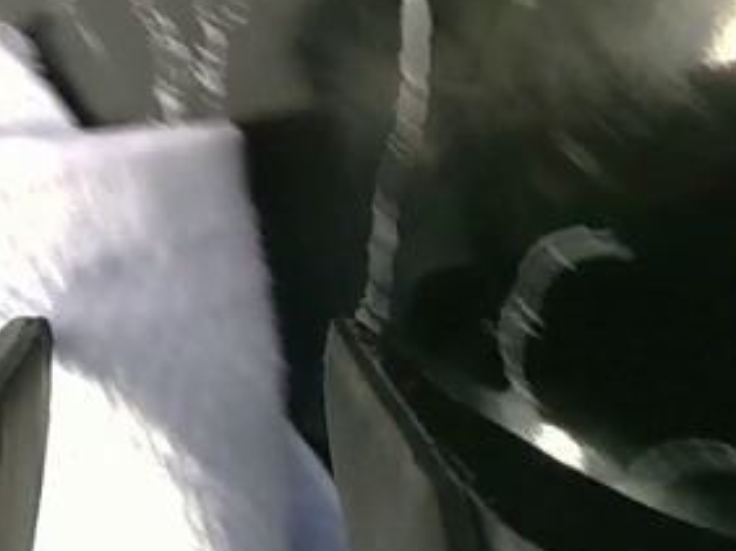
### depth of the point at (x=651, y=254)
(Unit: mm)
about 119 mm

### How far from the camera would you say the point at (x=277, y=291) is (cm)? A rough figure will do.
about 17 cm

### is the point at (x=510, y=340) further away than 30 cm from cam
no

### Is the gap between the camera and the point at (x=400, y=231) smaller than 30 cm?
yes

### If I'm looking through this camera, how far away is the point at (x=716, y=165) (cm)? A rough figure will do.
about 11 cm

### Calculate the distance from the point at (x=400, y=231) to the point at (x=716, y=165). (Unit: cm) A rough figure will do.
about 5 cm

